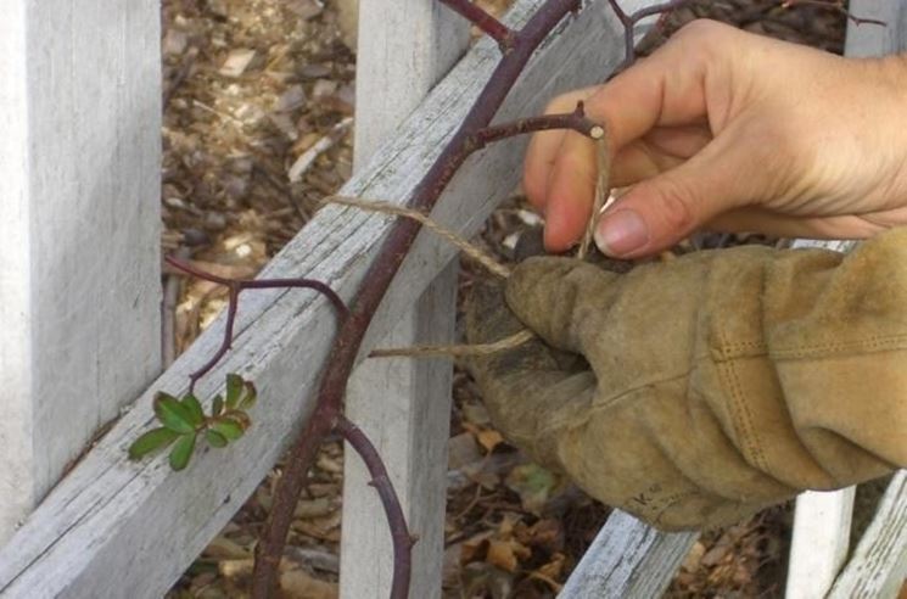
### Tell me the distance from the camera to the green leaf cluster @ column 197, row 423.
The green leaf cluster @ column 197, row 423 is at a depth of 106.6 cm.

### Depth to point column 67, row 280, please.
Relative to the camera, point column 67, row 280 sits at a depth of 103.6 cm.

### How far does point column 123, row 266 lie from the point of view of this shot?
The depth of point column 123, row 266 is 106.7 cm.

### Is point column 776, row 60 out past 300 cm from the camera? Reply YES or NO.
NO

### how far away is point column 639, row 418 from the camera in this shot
From where the picture was taken, point column 639, row 418 is about 117.7 cm away.

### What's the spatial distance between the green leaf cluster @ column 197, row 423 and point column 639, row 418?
The direct distance between the green leaf cluster @ column 197, row 423 and point column 639, row 418 works out to 21.6 cm.

